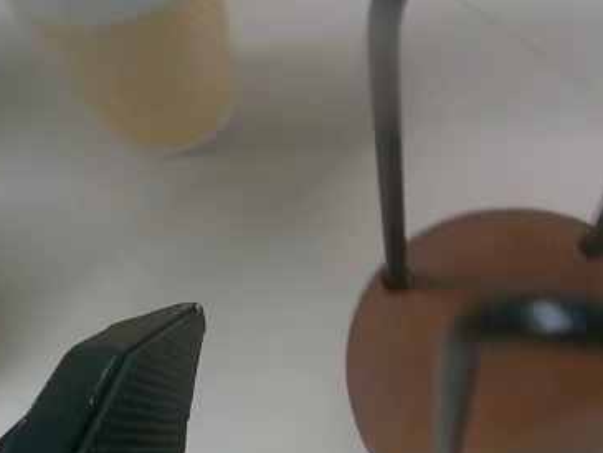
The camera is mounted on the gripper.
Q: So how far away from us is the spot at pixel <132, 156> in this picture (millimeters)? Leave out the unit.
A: 265
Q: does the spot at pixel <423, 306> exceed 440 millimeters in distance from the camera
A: No.
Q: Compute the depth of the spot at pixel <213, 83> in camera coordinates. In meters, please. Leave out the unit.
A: 0.244
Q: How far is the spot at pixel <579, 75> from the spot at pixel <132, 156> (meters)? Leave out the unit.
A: 0.182
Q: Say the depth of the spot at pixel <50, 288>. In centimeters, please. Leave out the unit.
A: 23.6
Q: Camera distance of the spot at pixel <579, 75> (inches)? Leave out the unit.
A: 10.2
